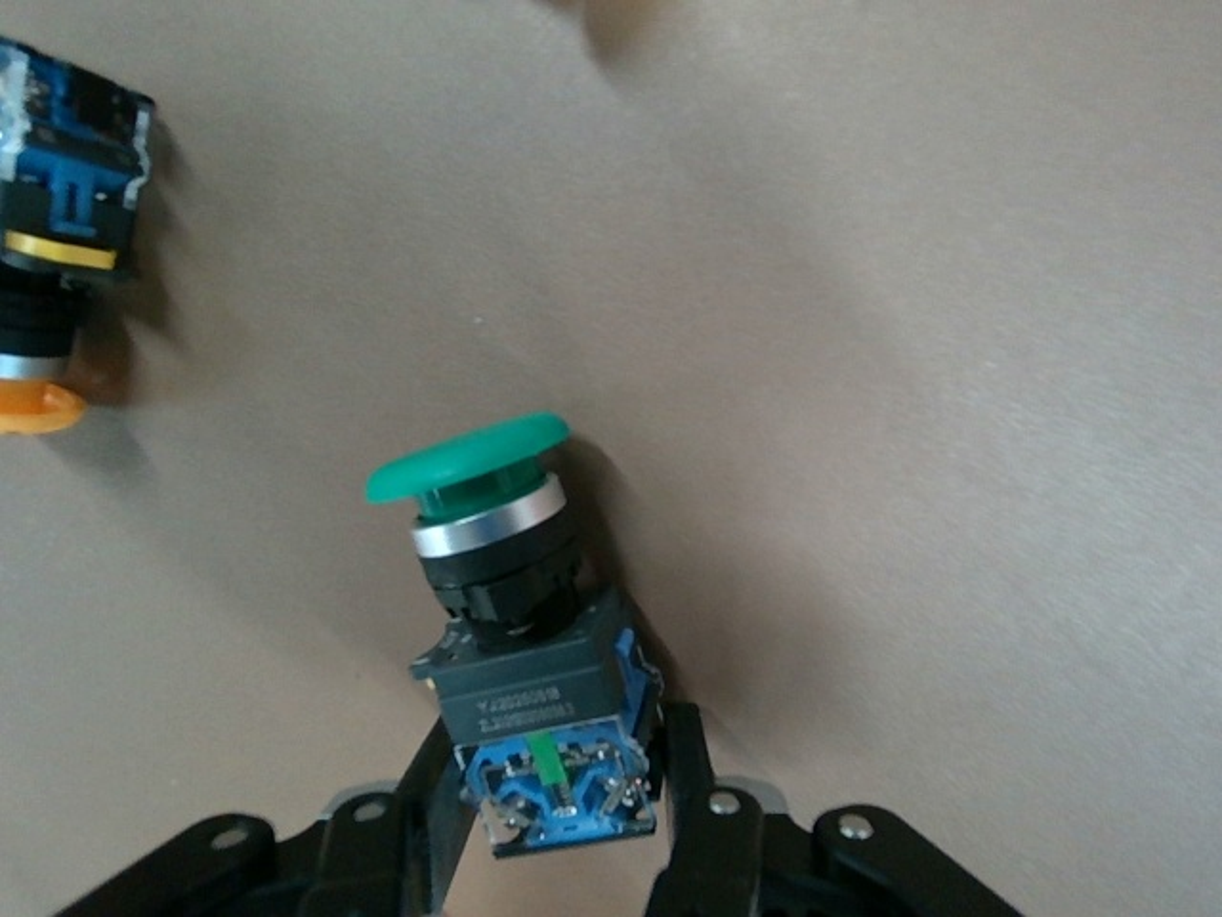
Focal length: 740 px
Teleop here, how wide is the green-capped button so I can set the jaws (cm)? Format: JSON
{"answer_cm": 1.3}
how far away is the green-capped button from the camera in this shot
Give it in cm. Format: JSON
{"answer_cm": 12.4}
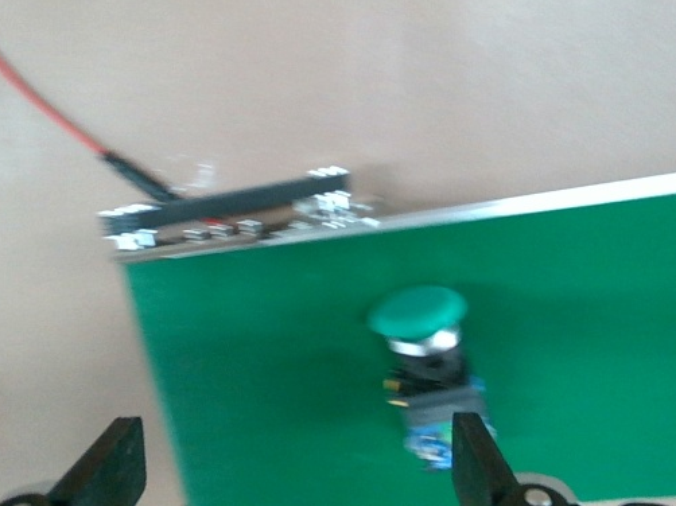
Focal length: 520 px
how far away is the green button from the camera in this shot
Give it in cm. Format: JSON
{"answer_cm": 23.2}
